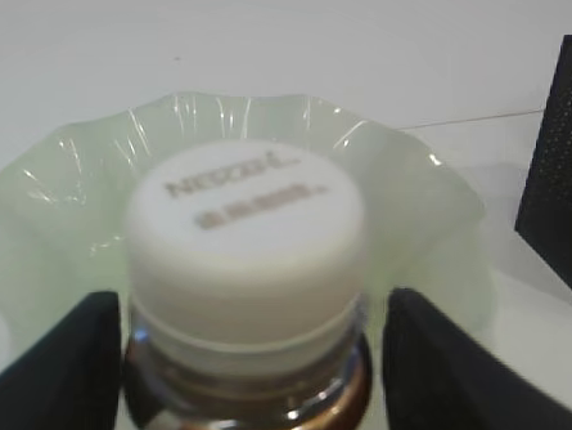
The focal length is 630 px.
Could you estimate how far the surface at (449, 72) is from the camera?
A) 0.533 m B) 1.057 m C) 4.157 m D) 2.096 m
A)
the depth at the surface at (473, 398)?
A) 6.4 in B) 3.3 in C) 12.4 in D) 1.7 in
B)
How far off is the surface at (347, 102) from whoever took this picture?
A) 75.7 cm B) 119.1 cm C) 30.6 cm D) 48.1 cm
D)
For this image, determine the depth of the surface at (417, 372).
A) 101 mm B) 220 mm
A)
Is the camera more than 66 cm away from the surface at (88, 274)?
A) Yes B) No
B)
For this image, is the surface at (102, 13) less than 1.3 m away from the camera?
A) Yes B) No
A)
